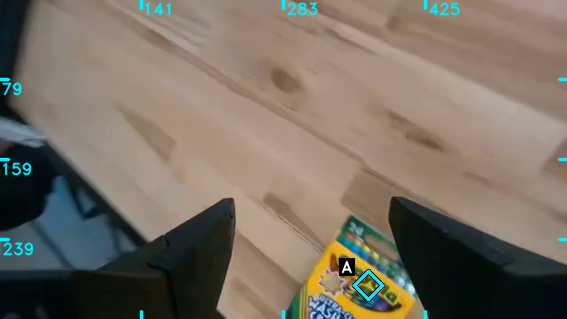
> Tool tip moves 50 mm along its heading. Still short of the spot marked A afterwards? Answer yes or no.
yes
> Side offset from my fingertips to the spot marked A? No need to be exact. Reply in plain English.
The arm's lateral step to align the jaws with the spot marked A is 50 mm to the right.
